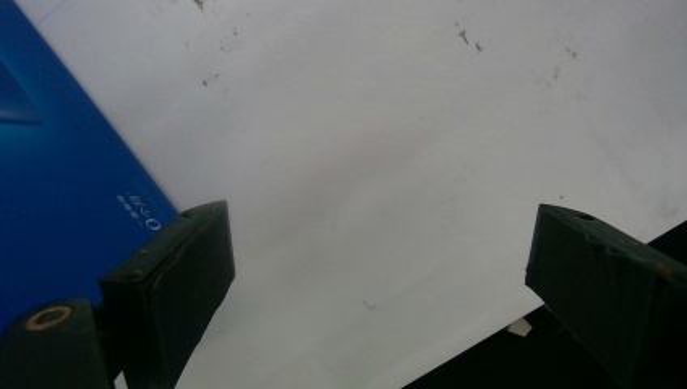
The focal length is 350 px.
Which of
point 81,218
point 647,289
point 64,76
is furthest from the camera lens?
point 64,76

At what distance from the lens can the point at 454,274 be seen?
8.41 inches

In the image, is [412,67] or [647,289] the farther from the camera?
[412,67]

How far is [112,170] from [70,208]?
0.04m

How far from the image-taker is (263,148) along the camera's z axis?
201 millimetres

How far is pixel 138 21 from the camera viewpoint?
18.9 centimetres

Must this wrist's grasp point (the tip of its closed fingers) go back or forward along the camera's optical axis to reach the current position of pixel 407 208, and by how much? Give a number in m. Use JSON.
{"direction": "forward", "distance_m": 0.093}

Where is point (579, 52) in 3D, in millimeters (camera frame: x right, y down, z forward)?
(130, -78, 192)

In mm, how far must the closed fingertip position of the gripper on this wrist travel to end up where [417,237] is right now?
104

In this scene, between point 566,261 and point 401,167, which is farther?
point 401,167

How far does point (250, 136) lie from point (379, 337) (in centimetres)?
14.6

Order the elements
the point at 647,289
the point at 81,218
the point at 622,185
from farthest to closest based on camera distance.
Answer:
the point at 622,185, the point at 81,218, the point at 647,289

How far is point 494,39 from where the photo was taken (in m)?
0.19

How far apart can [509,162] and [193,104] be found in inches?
7.20

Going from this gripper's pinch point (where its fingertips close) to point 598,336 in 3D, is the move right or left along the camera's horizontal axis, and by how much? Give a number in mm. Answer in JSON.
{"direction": "right", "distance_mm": 42}

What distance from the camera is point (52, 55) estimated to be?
0.19 m

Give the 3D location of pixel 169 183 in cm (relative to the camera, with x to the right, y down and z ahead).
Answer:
(-10.2, -0.7, 20.5)

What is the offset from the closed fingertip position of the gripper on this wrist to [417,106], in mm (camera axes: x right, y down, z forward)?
(31, -57, 83)

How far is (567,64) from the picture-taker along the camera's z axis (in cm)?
19.3

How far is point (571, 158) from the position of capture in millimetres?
202

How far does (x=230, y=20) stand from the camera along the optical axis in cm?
18.9

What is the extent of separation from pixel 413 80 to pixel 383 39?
27 mm

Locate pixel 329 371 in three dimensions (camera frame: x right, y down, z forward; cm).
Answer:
(-0.9, 11.3, 22.5)

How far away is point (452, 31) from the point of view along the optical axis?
0.623 ft

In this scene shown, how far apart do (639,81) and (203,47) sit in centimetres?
24.2

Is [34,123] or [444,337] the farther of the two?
[444,337]

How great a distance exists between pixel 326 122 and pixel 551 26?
13.3cm
